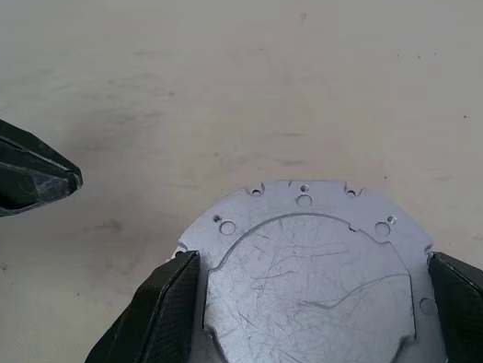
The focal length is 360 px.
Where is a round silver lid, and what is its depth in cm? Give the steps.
Pixel: (317, 335)
Edge pixels: (198, 305), (435, 307)
Apparent size = sqrt((435 - 198)**2 + (307 - 305)**2) = 237 px
Actual size ~ 6.2 cm
Depth = focal length * actual size / apparent size = 360 * 6.2 / 237 = 9.4 cm
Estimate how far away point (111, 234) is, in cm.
15.4
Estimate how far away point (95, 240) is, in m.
0.151
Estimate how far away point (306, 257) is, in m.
0.099
